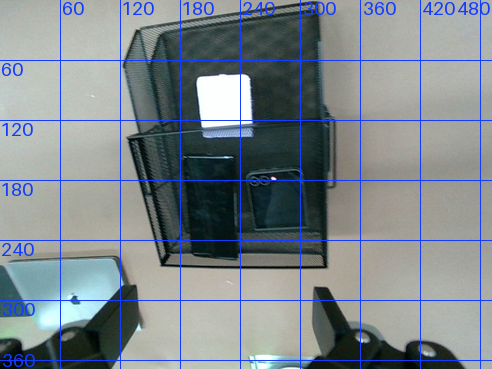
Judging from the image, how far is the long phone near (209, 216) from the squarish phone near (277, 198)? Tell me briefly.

Looks like 0.099 m.

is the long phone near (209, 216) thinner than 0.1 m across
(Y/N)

Y

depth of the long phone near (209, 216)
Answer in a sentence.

I'd say 0.416 m.

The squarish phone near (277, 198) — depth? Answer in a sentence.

It's roughly 0.387 m from the lens.

